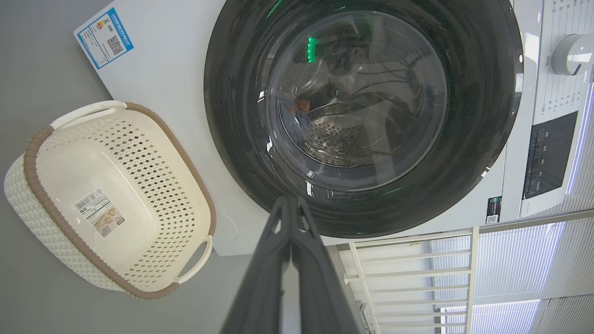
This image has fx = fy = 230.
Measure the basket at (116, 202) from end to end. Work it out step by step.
Actual span ≈ 28.0 cm
Edges: (55, 120), (178, 285)
Span in the image = sqrt((178 - 55)^2 + (285 - 120)^2) = 206 px
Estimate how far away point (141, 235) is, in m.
0.445
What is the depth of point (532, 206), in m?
0.399
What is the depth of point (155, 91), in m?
0.402
